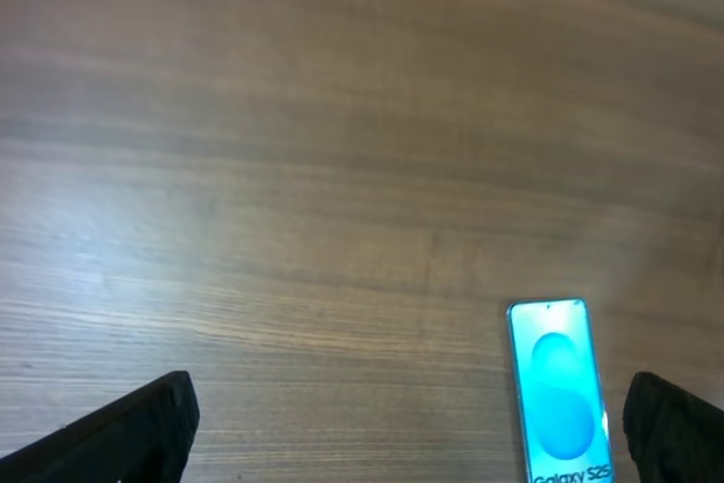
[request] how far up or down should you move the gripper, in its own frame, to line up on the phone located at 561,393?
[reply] Down: 18.6 centimetres
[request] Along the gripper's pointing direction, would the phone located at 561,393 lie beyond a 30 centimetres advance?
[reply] No
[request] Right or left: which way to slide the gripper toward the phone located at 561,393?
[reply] right
